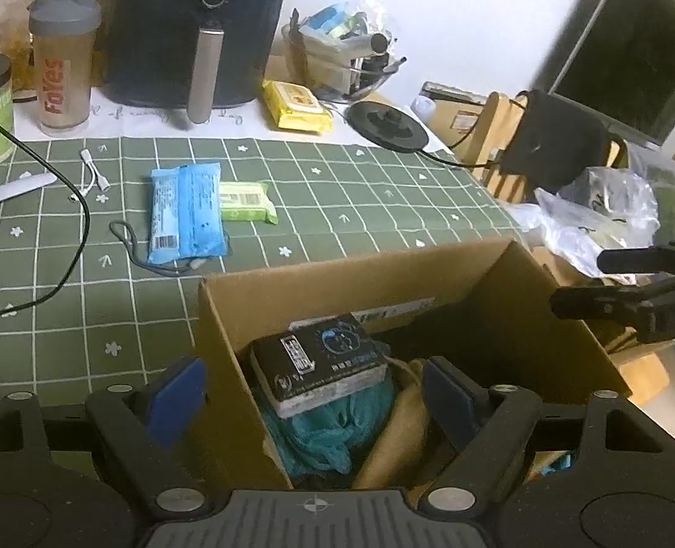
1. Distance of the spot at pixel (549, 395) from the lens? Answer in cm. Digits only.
33.8
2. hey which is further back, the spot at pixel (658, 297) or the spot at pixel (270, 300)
spot at pixel (270, 300)
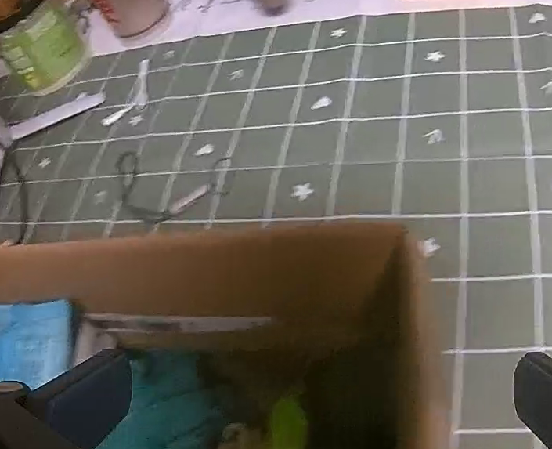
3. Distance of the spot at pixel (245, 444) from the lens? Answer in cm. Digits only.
28.3
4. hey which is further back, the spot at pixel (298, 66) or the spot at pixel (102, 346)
spot at pixel (298, 66)
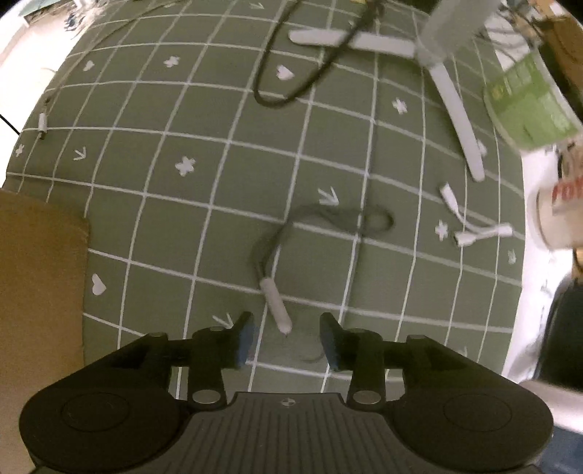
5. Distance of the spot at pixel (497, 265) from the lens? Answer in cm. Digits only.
19.7
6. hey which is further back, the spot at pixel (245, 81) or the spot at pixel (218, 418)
spot at pixel (245, 81)
